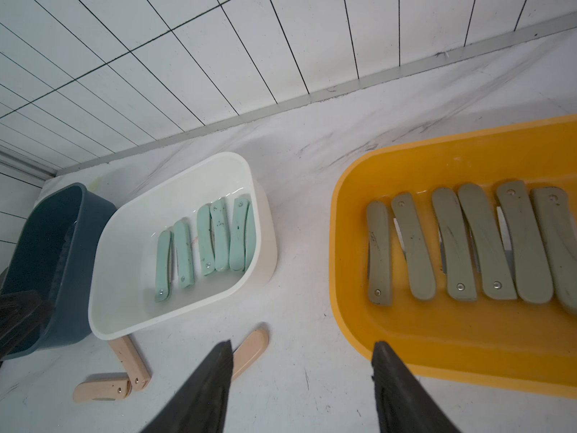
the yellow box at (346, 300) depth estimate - 20.5 centimeters
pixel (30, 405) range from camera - 38.8 centimeters
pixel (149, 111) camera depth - 45.4 centimeters
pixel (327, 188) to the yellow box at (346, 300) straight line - 13.6 centimeters
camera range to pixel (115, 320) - 32.2 centimeters
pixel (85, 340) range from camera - 38.7 centimeters
